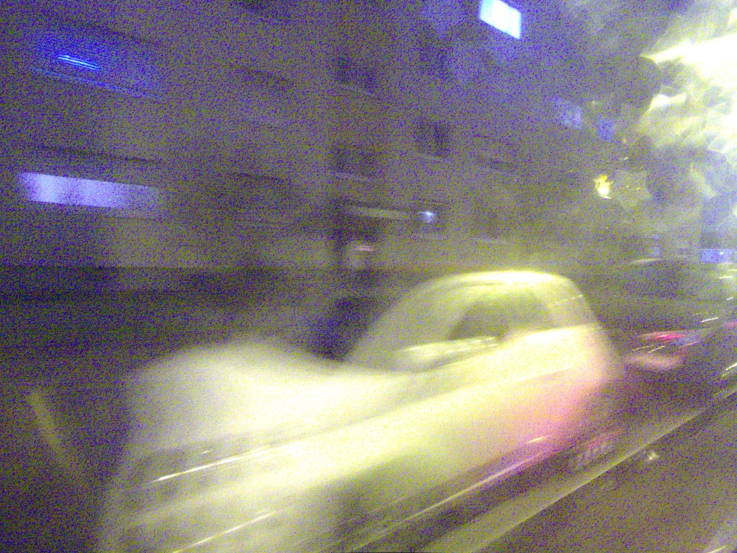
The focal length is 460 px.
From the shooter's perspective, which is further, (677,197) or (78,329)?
(677,197)

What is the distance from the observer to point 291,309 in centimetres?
327

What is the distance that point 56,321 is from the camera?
6969 millimetres

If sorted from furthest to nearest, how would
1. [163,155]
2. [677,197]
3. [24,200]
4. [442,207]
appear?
[677,197] → [442,207] → [163,155] → [24,200]

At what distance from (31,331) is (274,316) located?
5013mm

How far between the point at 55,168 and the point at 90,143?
889 millimetres

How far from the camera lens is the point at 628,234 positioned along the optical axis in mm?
24089

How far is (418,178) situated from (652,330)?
11772mm

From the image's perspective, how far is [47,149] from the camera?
33.9 ft

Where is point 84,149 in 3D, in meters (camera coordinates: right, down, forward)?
(-6.42, -2.78, 10.73)

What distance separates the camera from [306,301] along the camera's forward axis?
133 inches

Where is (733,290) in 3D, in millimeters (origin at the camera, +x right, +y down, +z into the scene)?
(4726, 178, 5673)

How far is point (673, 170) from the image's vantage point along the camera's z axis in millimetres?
27100

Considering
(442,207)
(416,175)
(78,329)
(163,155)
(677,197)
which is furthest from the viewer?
(677,197)

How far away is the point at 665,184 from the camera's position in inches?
1057

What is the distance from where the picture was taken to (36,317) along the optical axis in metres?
7.04

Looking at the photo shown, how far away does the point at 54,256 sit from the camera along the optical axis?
10.4 m

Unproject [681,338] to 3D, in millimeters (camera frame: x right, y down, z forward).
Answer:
(3470, 658, 4886)

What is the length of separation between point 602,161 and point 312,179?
53.9 feet

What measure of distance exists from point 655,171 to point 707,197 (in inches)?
303

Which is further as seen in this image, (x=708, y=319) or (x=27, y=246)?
(x=27, y=246)

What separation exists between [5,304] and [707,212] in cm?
3699

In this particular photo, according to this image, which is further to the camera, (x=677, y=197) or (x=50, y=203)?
(x=677, y=197)
